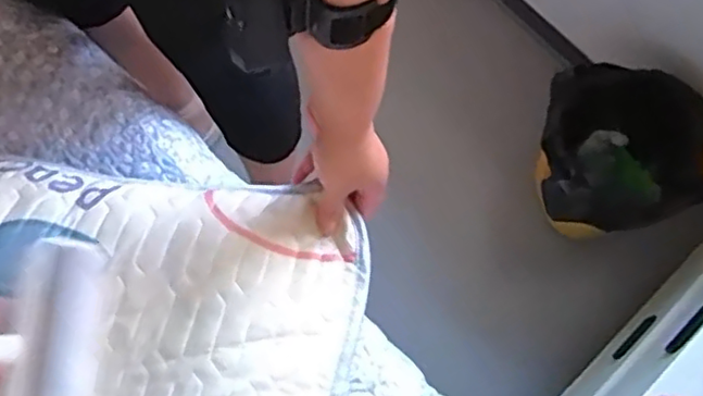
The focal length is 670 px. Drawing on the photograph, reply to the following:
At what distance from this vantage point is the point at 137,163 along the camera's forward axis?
0.701 m

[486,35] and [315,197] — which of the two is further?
[486,35]

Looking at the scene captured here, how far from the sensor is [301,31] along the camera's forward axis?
1.410 ft

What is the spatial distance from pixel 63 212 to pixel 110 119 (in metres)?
0.147

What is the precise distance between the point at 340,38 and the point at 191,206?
0.252 m

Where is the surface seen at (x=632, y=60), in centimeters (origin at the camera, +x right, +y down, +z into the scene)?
(46.0, -22.5, 107.6)

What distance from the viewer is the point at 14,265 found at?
0.577 meters

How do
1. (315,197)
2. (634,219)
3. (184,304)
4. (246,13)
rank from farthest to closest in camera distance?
(634,219), (315,197), (184,304), (246,13)

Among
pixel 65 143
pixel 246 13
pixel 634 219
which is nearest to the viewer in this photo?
pixel 246 13

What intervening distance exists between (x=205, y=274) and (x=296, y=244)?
8.0 centimetres

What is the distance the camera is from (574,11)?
113.6 centimetres

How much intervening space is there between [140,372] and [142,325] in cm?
3.7

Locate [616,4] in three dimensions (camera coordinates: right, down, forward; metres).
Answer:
(0.435, -0.316, 1.083)

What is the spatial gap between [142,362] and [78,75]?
13.55 inches

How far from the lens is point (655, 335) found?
0.848m

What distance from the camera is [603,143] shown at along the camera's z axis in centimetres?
107.8

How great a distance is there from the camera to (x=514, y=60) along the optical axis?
1252mm

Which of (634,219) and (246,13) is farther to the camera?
(634,219)

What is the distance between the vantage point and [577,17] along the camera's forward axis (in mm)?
1135

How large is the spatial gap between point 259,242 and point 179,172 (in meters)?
0.160

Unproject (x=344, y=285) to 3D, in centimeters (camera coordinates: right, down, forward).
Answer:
(-0.5, 7.6, 58.4)

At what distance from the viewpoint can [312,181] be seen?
61.7cm
